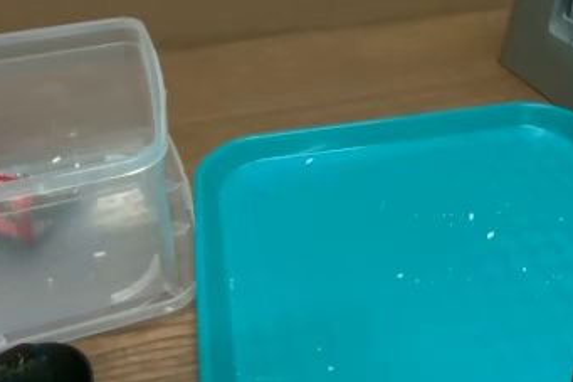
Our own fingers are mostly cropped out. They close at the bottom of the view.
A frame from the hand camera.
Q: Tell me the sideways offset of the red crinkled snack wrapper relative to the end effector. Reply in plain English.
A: My estimate is 134 millimeters left.
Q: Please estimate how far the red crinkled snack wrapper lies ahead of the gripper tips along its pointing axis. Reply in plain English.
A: Roughly 133 millimeters ahead of the tips.
